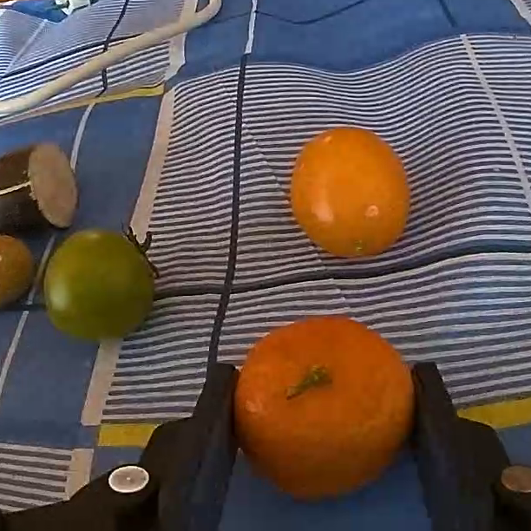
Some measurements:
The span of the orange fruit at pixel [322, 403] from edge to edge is 3.5 centimeters.
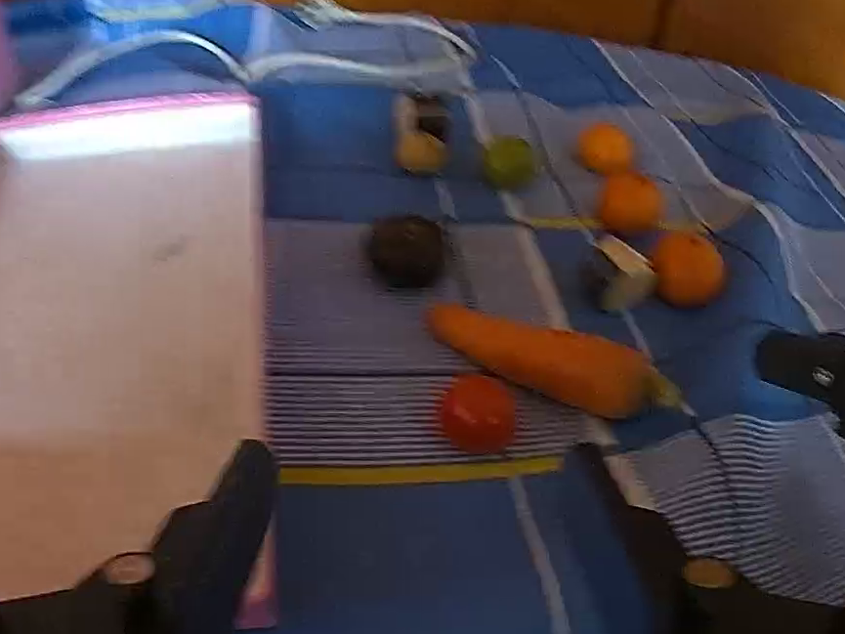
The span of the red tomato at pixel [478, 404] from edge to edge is 2.7 centimeters.
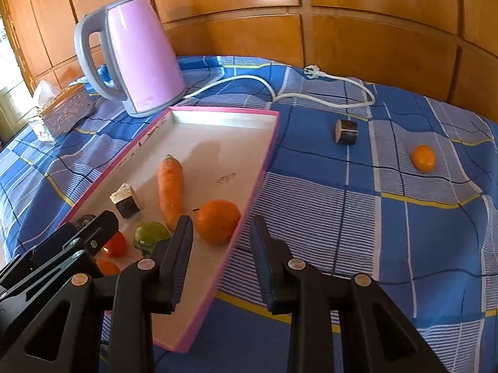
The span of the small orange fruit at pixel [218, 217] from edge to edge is 3.5 centimeters.
